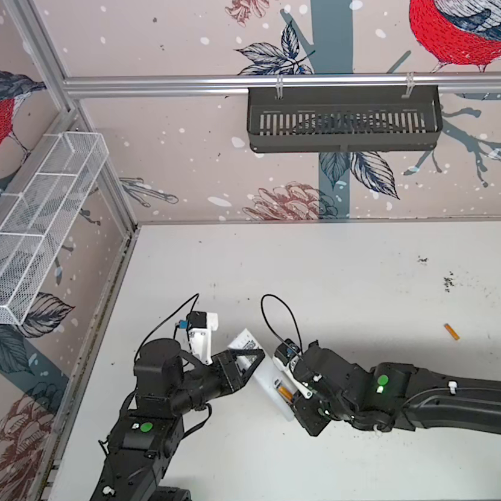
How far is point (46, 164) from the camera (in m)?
0.868
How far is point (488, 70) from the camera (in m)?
0.970
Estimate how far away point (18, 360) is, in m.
0.847
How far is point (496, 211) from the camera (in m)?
1.273
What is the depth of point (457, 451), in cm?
83.3
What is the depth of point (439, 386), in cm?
53.7
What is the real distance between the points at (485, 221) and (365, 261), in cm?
40.6
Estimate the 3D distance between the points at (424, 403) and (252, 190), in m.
0.844
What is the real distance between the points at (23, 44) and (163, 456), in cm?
84.3
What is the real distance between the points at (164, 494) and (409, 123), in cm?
84.5
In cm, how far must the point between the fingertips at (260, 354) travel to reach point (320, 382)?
23.0
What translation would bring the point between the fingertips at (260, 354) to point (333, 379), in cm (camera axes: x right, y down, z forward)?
12.4, -0.9, -20.1
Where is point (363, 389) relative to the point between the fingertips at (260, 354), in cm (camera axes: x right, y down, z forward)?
16.8, 1.1, -17.8
